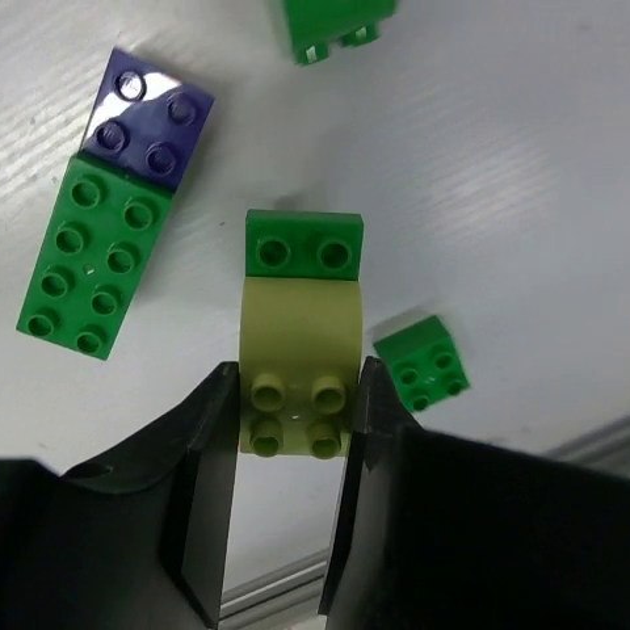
Estimate the green lego located at (108, 217)'s real width, not how big it looks in the image.
About 3.1 centimetres.

Before I do anything, I need to know how wide the pale yellow-green brick located at (301, 324) is.
I'd put it at 3.1 centimetres.

Give me the longest visible dimension of the pale yellow-green brick located at (301, 324).
My estimate is 4.8 centimetres.

For this image, determine the depth of the pale yellow-green brick located at (301, 324).
I'd say 13.6 centimetres.

Can you tell how far the green lego located at (108, 217) is from the camera?
15.7 centimetres, roughly.

So how far is the green lego located at (108, 217) from the pale yellow-green brick located at (301, 324)?
That's roughly 7.0 centimetres.

